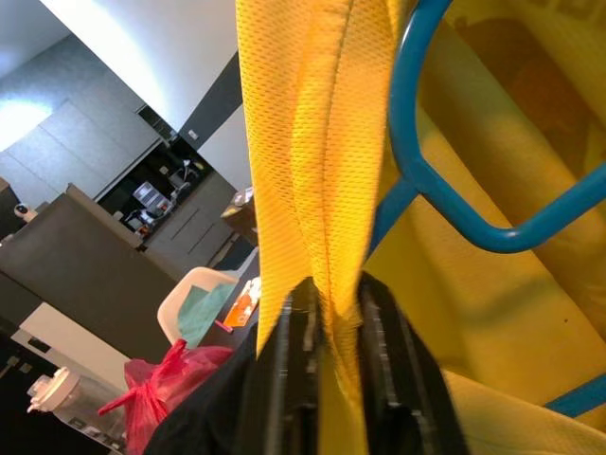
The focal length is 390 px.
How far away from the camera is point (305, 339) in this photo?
7.8 centimetres

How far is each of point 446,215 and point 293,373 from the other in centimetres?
5.9

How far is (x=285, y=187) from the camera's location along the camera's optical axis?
0.312 ft

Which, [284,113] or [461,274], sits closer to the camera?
[284,113]

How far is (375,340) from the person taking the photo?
79mm

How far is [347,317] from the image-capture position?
9.2 centimetres

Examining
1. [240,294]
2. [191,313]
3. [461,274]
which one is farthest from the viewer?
[191,313]

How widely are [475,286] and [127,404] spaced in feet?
2.40

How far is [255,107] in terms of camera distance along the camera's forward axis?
9.2 cm

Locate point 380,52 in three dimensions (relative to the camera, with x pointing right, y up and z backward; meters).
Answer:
(0.017, 0.040, -0.086)

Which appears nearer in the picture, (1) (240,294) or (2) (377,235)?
(2) (377,235)

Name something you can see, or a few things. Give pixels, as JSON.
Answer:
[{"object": "hanger", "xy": [426, 181]}]

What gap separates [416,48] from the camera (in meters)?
0.09

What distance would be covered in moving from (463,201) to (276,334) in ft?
0.20

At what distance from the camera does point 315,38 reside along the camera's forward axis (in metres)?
0.09

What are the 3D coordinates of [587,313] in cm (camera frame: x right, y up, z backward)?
(10.0, -3.1, -13.5)

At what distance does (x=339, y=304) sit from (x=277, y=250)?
2.2cm

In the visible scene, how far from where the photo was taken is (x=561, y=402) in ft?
0.42
